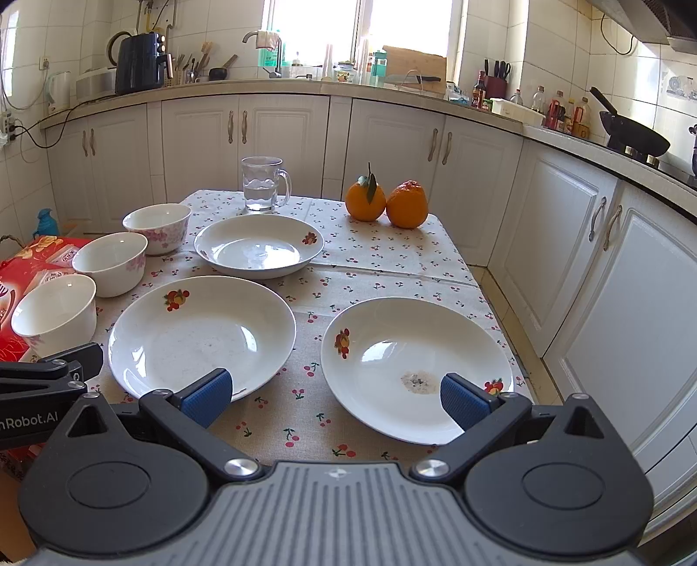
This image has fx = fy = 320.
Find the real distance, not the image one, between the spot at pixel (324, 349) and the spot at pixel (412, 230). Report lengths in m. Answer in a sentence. The direct distance between the spot at pixel (324, 349) and the spot at pixel (412, 230) works out to 0.404 m.
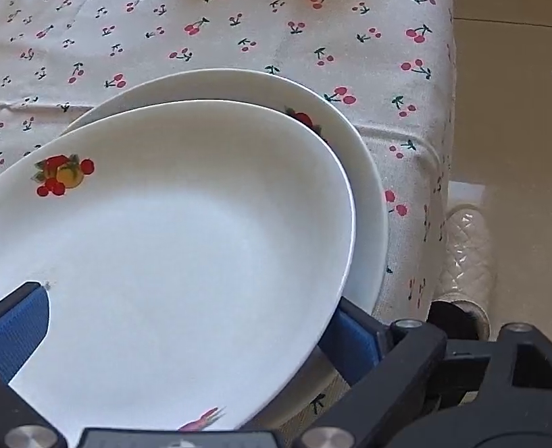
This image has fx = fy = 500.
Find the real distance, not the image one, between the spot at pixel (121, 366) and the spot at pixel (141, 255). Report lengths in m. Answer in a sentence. The direct distance between the spot at pixel (121, 366) and the spot at pixel (141, 255) works out to 0.046 m.
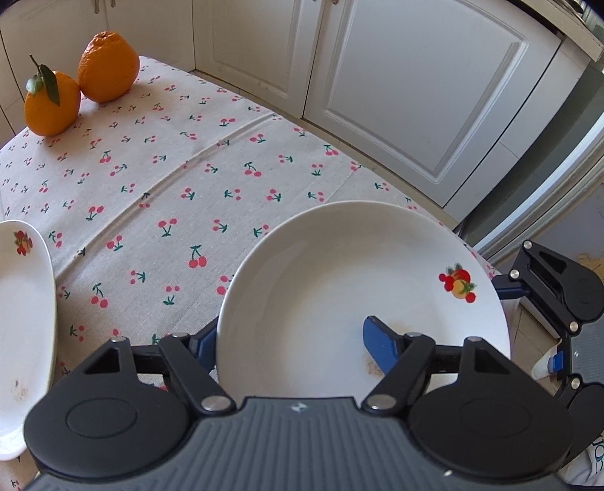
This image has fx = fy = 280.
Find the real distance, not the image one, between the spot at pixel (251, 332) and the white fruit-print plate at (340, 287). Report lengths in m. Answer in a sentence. The direct distance between the spot at pixel (251, 332) and the white fruit-print plate at (340, 287) works out to 0.061 m.
